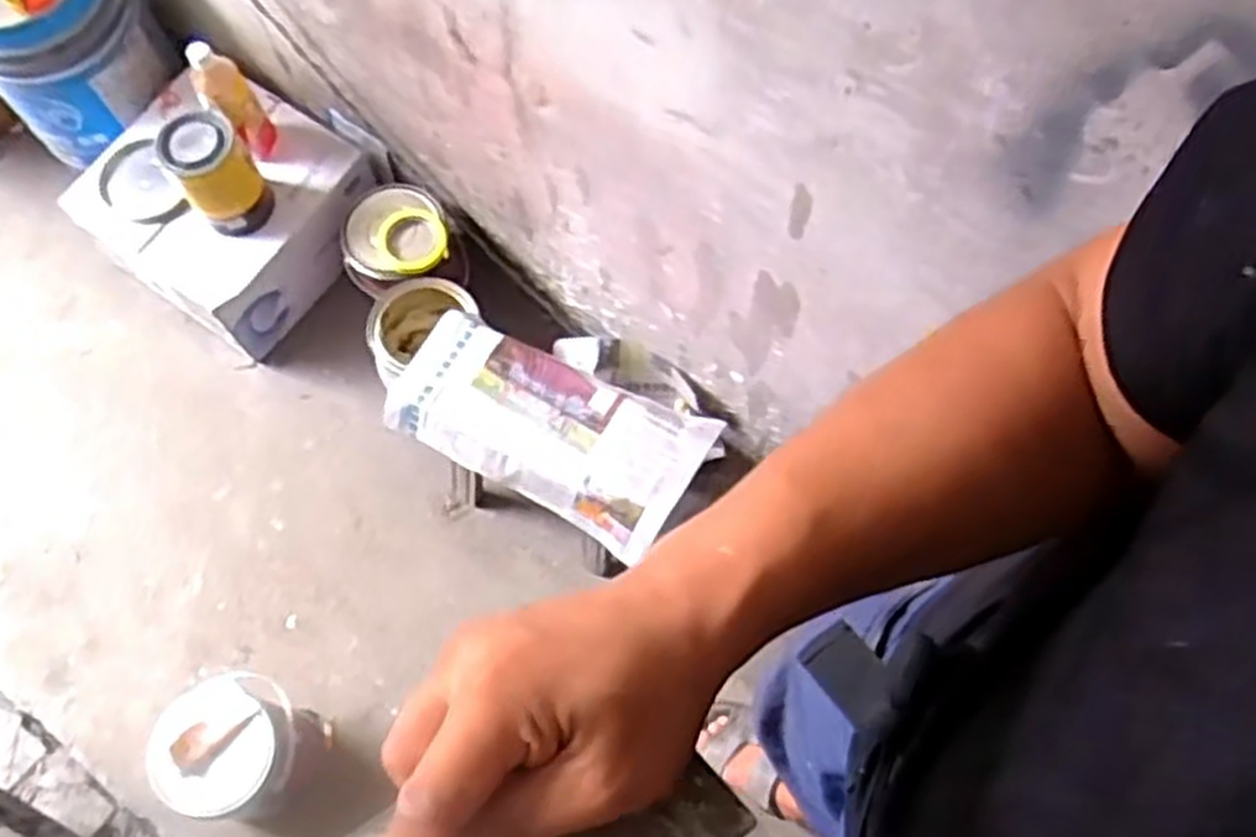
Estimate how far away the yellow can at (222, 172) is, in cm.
130.0
